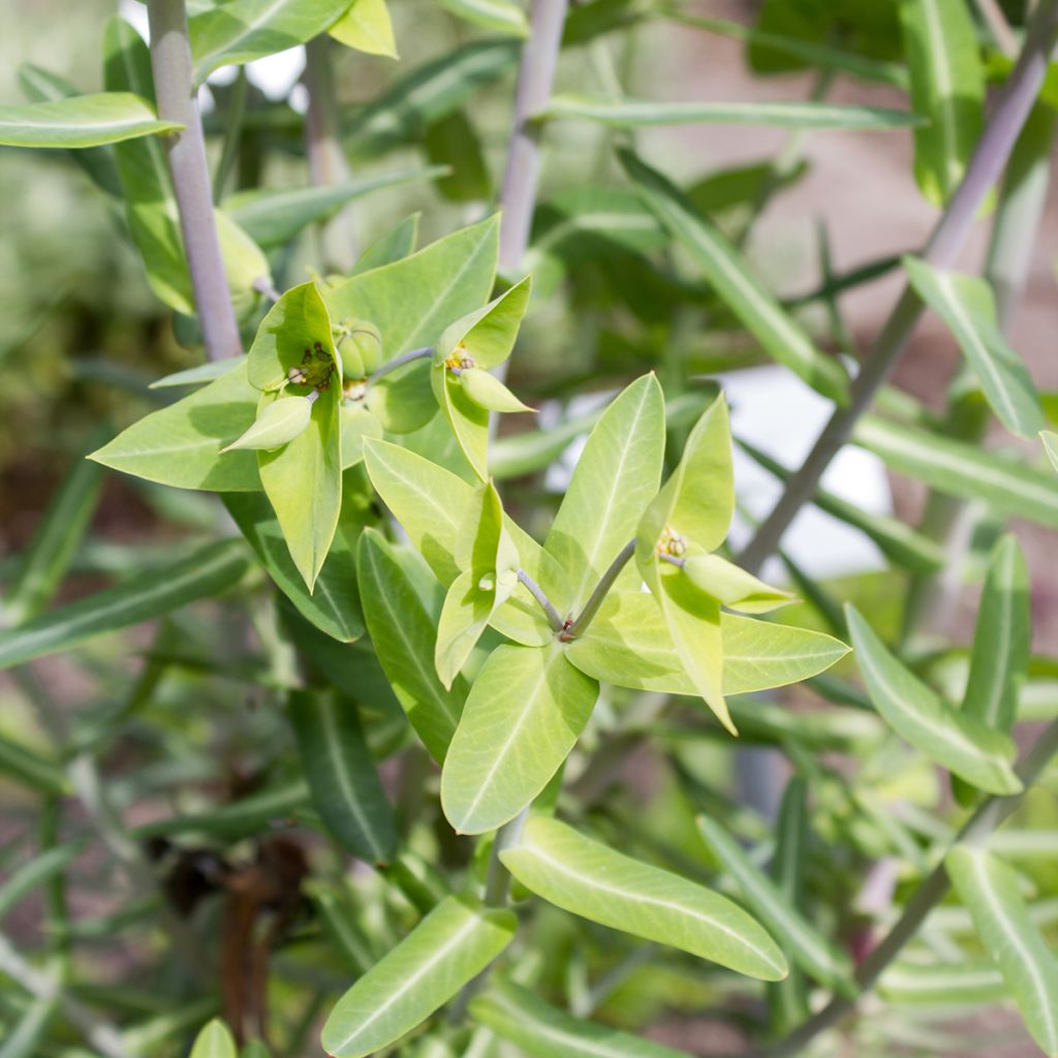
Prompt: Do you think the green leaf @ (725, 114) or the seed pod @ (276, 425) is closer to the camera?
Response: The seed pod.

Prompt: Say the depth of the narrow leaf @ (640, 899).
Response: Approx. 13.3 in.

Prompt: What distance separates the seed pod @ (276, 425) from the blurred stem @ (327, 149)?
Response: Approx. 7.3 in.

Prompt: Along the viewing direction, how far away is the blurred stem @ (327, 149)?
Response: Approx. 18.7 in.

